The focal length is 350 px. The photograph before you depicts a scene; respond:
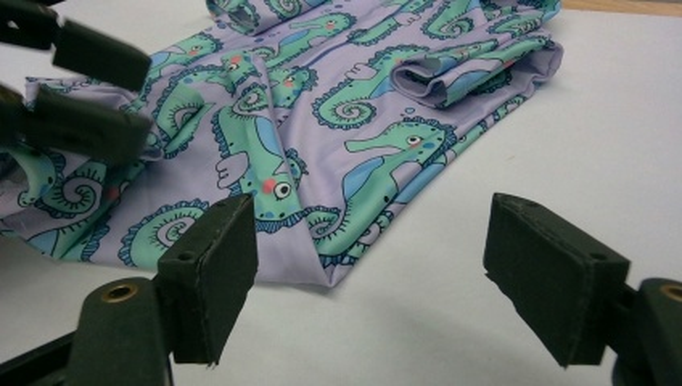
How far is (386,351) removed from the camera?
0.126 meters

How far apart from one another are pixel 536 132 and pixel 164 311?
20.7cm

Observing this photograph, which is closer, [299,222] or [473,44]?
[299,222]

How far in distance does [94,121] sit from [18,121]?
2.3 centimetres

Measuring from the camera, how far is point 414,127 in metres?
0.211

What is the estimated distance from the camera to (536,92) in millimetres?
228

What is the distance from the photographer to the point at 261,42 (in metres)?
0.316

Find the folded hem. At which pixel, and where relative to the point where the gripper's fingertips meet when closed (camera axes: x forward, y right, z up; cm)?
(314, 242), offset (4.3, -2.0, -1.5)

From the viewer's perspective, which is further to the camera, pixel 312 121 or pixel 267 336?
pixel 312 121

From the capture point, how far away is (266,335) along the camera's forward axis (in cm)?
13.3

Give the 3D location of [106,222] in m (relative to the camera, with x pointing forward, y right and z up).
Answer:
(0.178, -0.119, -0.015)

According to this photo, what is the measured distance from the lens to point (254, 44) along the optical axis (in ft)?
1.025

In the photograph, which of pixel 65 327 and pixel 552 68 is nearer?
pixel 65 327

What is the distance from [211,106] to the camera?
0.782 feet

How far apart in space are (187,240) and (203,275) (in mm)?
11

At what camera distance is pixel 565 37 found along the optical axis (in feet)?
0.903

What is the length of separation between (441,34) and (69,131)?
267 mm

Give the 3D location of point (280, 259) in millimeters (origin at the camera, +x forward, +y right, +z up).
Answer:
(146, -25, -28)
